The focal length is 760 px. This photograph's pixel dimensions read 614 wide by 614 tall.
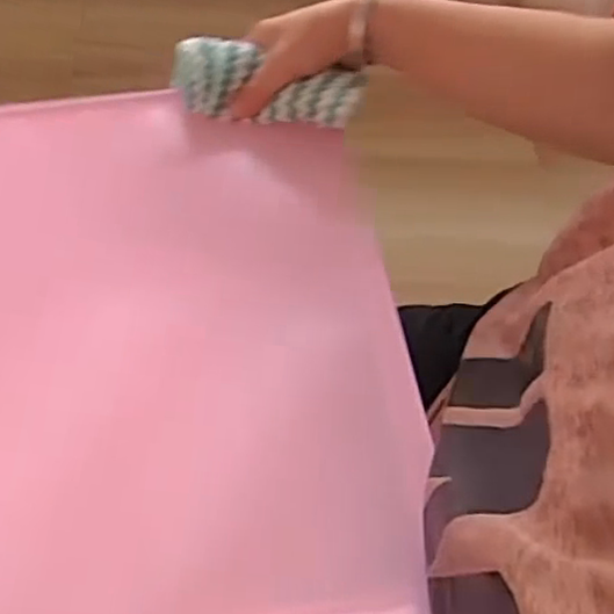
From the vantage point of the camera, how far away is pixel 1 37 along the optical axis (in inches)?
53.75

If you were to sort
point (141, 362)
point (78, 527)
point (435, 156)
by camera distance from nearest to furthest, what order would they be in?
point (78, 527) < point (141, 362) < point (435, 156)

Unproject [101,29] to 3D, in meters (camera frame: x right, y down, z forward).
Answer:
(-0.401, -0.537, 1.367)

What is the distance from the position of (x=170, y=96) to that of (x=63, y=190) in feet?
0.327

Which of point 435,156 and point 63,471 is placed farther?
point 435,156

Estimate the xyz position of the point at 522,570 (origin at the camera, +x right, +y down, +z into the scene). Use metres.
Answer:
(0.065, 0.077, 0.262)

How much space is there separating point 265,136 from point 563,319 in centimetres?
27.4

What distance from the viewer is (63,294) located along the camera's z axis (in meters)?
0.482

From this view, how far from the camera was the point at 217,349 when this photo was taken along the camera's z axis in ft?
1.533

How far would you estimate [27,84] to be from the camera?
4.531ft

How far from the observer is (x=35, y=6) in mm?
1379

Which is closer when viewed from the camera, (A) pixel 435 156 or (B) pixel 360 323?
(B) pixel 360 323

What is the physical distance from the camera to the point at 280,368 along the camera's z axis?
0.460 meters

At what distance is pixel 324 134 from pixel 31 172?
20.3cm

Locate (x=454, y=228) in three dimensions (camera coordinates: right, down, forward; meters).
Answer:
(0.232, -0.135, 1.238)

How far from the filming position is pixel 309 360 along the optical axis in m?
0.458

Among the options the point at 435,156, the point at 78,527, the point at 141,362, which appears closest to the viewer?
the point at 78,527

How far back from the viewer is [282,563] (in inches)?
15.48

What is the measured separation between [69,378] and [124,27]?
1.094 meters

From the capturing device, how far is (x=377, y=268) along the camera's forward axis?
0.477m

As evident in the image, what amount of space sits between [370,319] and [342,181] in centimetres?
9.7

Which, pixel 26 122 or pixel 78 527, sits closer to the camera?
pixel 78 527

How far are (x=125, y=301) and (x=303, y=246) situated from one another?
0.388ft
